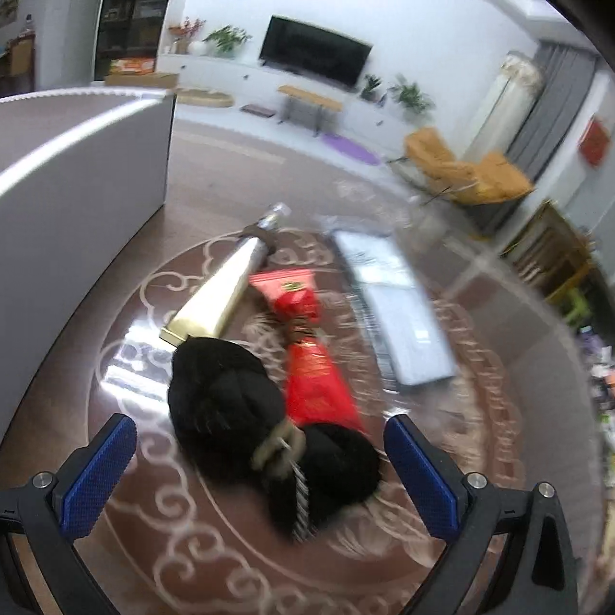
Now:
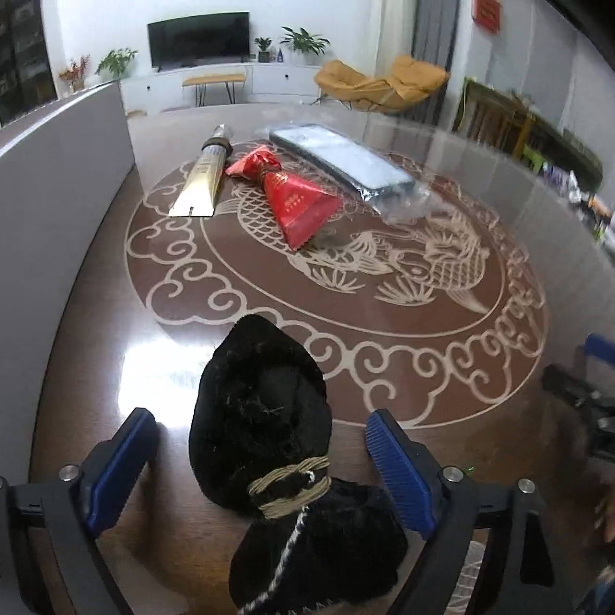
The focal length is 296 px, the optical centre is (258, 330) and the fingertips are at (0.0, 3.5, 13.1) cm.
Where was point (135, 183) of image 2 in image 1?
[150, 240]
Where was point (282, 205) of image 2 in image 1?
[300, 399]
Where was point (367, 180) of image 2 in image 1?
[408, 366]
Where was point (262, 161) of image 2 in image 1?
[300, 309]
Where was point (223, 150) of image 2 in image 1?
[263, 250]
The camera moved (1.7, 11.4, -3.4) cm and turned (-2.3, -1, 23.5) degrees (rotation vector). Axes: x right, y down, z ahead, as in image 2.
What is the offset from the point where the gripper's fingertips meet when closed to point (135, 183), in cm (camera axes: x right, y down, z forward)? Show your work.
In image 1: (150, 240)
Lens distortion: too large to triangulate
Depth by eye ≈ 26.4 cm
Right of the camera ≈ -12.9 cm
Down from the camera ≈ -15.5 cm
From the fingertips = (right, down, depth) - fingertips = (-12.9, -15.5, 26.4) - (0.0, 3.5, 13.1) = (-12.9, -19.0, 13.3) cm
Between the fingers? no
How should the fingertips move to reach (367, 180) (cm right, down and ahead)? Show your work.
In image 1: (408, 366)
Lens distortion: too large to triangulate
Depth by eye ≈ 23.9 cm
Right of the camera ≈ 10.2 cm
Down from the camera ≈ -14.1 cm
From the fingertips = (right, down, depth) - fingertips = (10.2, -14.1, 23.9) - (0.0, 3.5, 13.1) = (10.2, -17.6, 10.8) cm
Between the fingers? no
